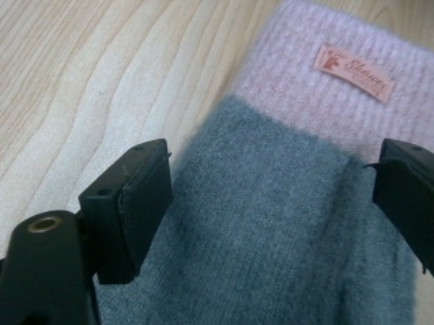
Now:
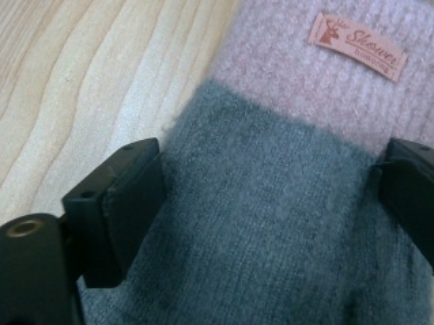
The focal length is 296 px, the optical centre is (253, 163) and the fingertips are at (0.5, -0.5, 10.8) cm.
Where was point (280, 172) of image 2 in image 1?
[287, 176]
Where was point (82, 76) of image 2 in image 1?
[113, 90]
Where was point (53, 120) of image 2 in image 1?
[87, 128]
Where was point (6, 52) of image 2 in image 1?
[46, 66]
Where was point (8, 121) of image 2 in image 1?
[47, 127]
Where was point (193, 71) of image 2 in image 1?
[210, 90]
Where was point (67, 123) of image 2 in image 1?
[99, 130]
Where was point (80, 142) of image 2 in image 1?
[111, 147]
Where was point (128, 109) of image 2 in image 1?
[153, 120]
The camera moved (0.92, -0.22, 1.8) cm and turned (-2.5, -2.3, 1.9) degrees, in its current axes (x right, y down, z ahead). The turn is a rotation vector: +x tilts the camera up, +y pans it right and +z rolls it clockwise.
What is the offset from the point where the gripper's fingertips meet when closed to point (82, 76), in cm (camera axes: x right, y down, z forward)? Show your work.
In image 1: (113, 90)
Lens distortion: small
With the camera's turn undone = (113, 90) rotated by (2.5, 2.3, -1.9) degrees = (123, 82)
Shift in x = 123 − 82 = 41 px
Pixels from centre = 123 − 253 = -130 px
Depth = (focal length × move right − pixels from centre × move ahead) / shift = (296 × 0.92 − (-130) × 1.8) / 41 = (272.32 − (-234)) / 41 = 506.32 / 41 = 12.3 cm
Right of the camera = (x − centre x) × depth / focal length = (82 − 253) × 12.3 / 296 = -7.1 cm
Down from the camera = (y − centre y) × depth / focal length = (76 − 163) × 12.3 / 296 = -3.6 cm
From the fingertips = (right, down, depth) − fingertips = (-7.1, -3.6, 12.3) − (0.5, -0.5, 10.8) = (-7.6, -3.1, 1.5) cm
Would the fingertips close on that exact spot? no
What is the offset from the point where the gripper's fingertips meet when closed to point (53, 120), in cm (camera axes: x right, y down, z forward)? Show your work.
In image 1: (87, 128)
Lens distortion: small
With the camera's turn undone = (87, 128) rotated by (2.5, 2.3, -1.9) degrees = (100, 121)
Shift in x = 100 − 53 = 47 px
Pixels from centre = 100 − 253 = -153 px
Depth = (focal length × move right − pixels from centre × move ahead) / shift = (296 × 0.92 − (-153) × 1.8) / 47 = (272.32 − (-275.4)) / 47 = 547.72 / 47 = 11.7 cm
Right of the camera = (x − centre x) × depth / focal length = (53 − 253) × 11.7 / 296 = -7.9 cm
Down from the camera = (y − centre y) × depth / focal length = (120 − 163) × 11.7 / 296 = -1.7 cm
From the fingertips = (right, down, depth) − fingertips = (-7.9, -1.7, 11.7) − (0.5, -0.5, 10.8) = (-8.4, -1.2, 0.9) cm
Would the fingertips close on that exact spot? no
